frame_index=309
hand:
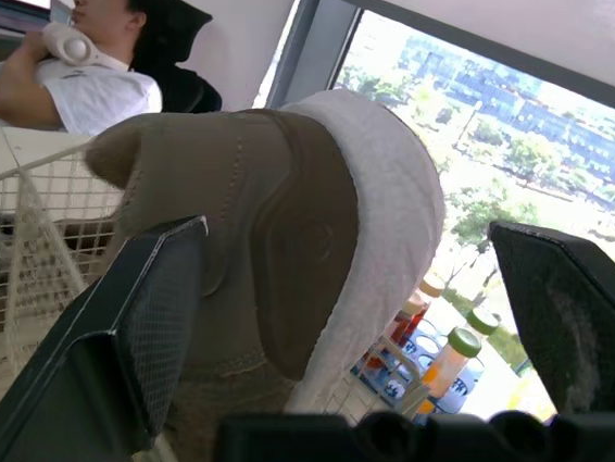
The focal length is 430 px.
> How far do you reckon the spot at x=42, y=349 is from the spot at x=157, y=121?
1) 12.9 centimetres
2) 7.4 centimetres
2
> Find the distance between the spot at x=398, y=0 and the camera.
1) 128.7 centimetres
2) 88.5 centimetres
2
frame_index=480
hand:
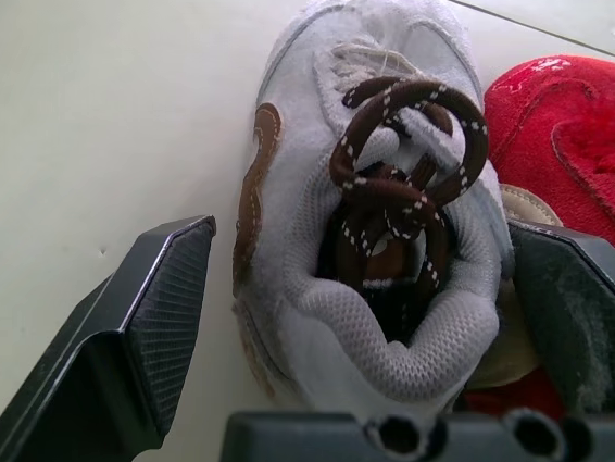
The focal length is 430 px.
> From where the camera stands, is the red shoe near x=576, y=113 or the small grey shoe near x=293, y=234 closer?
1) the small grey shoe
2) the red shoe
1
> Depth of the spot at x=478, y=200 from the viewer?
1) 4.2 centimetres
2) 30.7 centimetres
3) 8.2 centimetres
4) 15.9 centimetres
3
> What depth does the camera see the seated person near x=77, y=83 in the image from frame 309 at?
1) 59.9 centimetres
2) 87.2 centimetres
2
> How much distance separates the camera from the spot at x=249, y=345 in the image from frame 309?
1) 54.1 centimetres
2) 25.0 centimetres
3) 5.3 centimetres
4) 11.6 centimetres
4
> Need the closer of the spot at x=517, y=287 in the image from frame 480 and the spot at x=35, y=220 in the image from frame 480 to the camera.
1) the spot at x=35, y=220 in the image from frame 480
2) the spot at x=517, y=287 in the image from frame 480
2
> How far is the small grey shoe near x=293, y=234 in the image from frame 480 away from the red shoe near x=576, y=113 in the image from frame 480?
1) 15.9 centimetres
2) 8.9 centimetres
2
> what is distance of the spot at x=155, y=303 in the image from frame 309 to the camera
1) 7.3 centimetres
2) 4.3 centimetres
1
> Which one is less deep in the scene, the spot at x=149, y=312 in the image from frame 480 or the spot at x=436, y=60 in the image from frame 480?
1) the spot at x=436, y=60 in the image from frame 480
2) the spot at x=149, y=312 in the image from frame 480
2
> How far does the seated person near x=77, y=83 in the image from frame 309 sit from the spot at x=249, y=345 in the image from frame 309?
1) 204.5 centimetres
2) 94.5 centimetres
2
